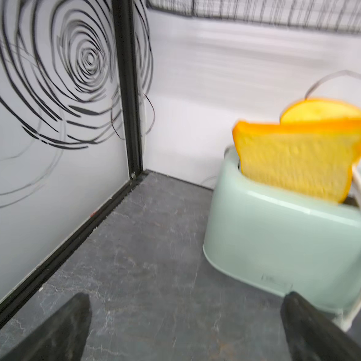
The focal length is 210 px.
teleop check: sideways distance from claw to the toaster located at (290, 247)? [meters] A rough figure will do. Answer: Relative to the jaws, the side-to-side position of the toaster located at (290, 247) is 0.13 m to the right.
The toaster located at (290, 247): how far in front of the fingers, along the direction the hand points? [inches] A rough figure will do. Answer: The gripper's remaining advance to be level with the toaster located at (290, 247) is 5 in.
